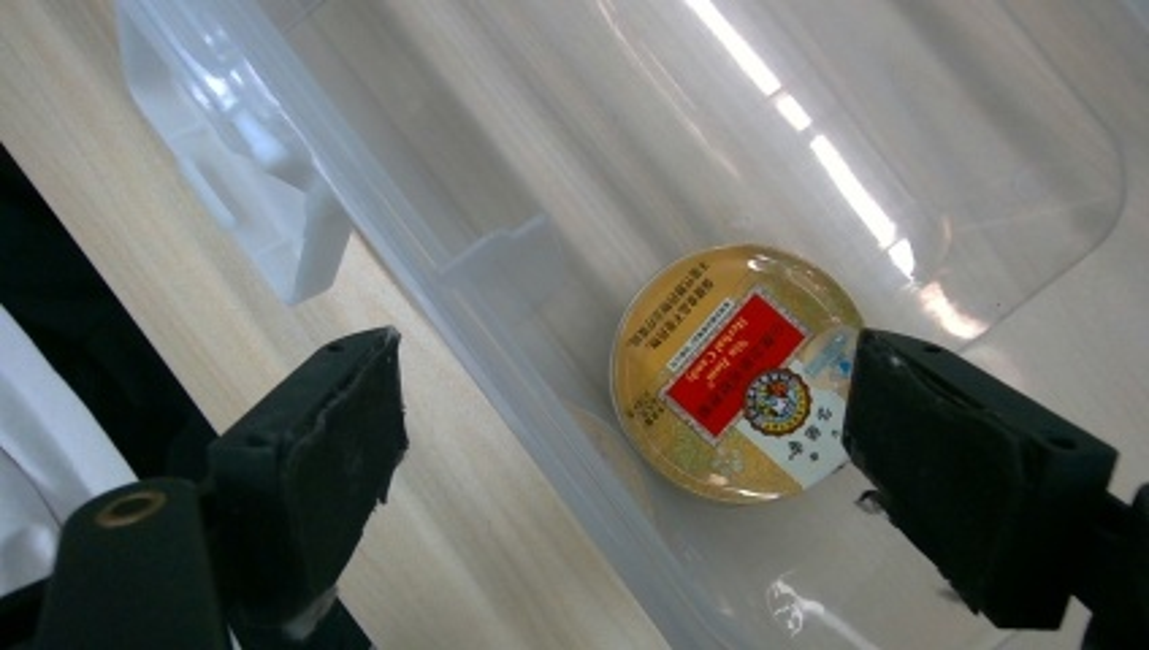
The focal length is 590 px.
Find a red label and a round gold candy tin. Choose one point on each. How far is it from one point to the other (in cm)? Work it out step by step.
Red label: at (760, 337), depth: about 15.5 cm
Round gold candy tin: at (733, 361), depth: about 15.5 cm
Gap in the image plane: about 1.0 cm
Depth gap = 15.5 - 15.5 = 0.0 cm
Distance = sqrt(gap in the image plane^2 + depth gap^2) = sqrt(1.0^2 + 0.0^2) = 1.0 cm
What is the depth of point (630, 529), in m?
0.18
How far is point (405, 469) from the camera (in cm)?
18.6
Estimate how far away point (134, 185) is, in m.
0.19
